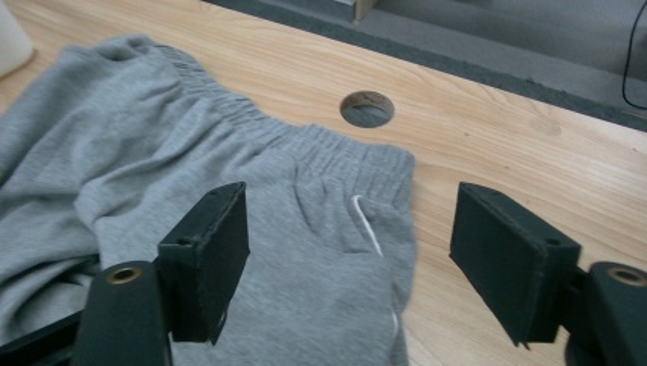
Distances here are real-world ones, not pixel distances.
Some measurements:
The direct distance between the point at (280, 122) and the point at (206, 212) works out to 213 mm.
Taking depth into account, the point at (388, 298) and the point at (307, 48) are 282 mm apart.
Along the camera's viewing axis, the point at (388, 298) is 184 mm out.
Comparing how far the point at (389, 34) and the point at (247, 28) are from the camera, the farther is the point at (389, 34).
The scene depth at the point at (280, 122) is 286 mm.
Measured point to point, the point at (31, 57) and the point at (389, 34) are 1315 mm apart.
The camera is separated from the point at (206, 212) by 82 mm.
